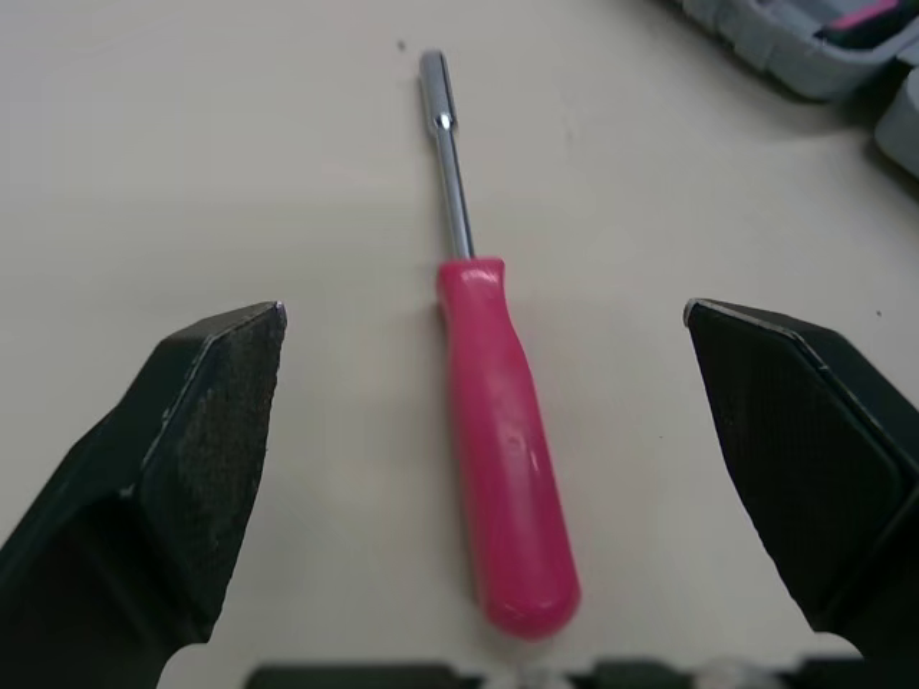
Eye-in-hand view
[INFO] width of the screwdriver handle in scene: 0.8 in
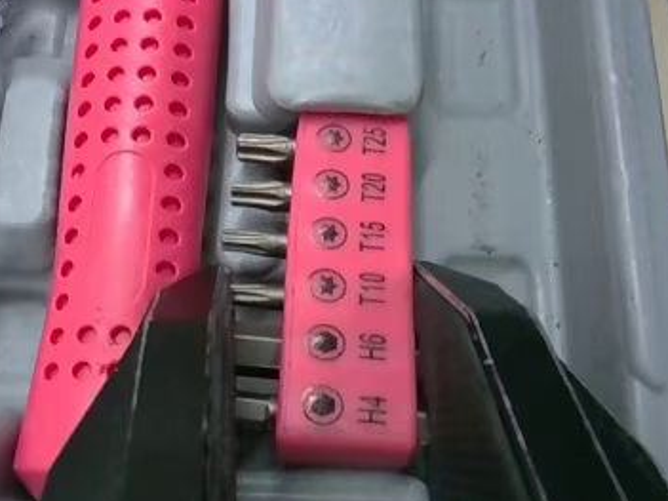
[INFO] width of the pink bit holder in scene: 0.6 in
